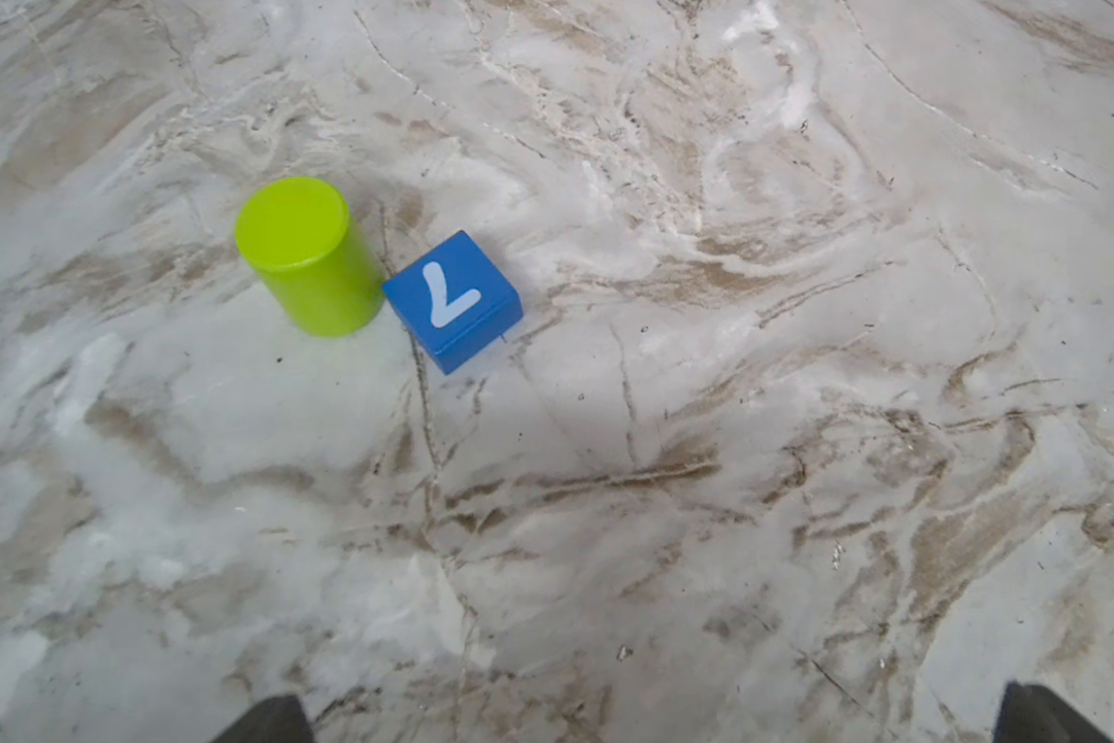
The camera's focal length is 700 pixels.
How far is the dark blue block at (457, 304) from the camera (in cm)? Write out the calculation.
True span ≈ 3.2 cm
Edge pixels: (422, 257), (487, 343)
Span in pixels = √((487 − 422)² + (343 − 257)²) = 108 px
Distance = focal length × true span / span in pixels = 700 × 3.2 / 108 = 20.7 cm
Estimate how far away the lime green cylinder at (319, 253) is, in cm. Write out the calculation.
True span ≈ 2.7 cm
Edge pixels: (264, 282), (359, 233)
Span in pixels = √((359 − 264)² + (282 − 233)²) = 107 px
Distance = focal length × true span / span in pixels = 700 × 2.7 / 107 = 17.7 cm
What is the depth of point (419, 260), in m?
0.212
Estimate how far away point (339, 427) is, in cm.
20.5
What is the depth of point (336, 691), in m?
0.176
